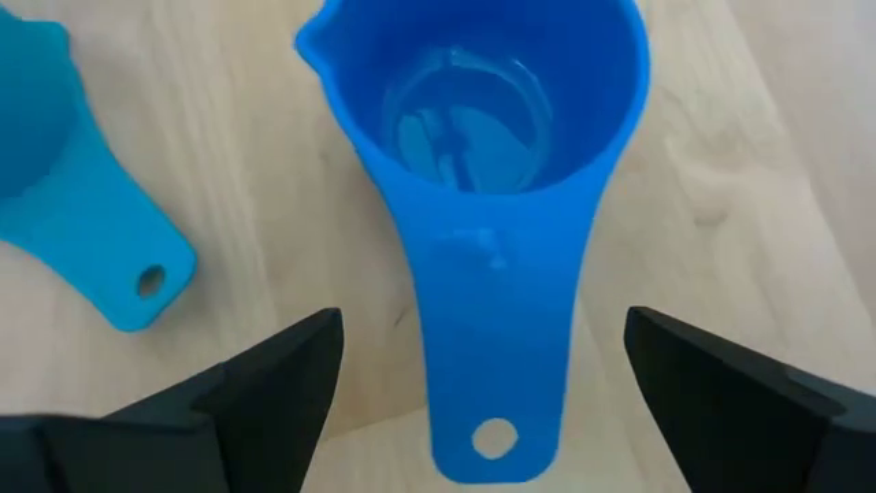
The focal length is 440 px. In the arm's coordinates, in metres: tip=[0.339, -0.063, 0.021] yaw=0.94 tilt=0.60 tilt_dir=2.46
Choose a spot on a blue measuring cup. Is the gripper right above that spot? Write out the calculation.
Blue measuring cup: pixel (479, 125)
Going straight down, the gripper lands at: (482, 323)
Offset right in the image ≈ 0.004 m
Offset up in the image ≈ 0.069 m
Image right, in the arm's axes = (cos(yaw), sin(yaw)) = (cos(0.94), sin(0.94)) = (0.590, 0.808)
Image up, in the arm's axes = (-sin(yaw), cos(yaw)) = (-0.808, 0.590)
Move = offset right × image right + offset up × image up = 0.004 × (0.590, 0.808) + 0.069 × (-0.808, 0.590) = (-0.053, 0.044) m
New position = tip + move = (0.339, -0.063) + (-0.053, 0.044) = (0.286, -0.019) m
Length of the move = √((-0.053)² + 0.044²) = 0.069 m
Lined up (within 0.02 m)? 0.069 ≥ 0.02, so no
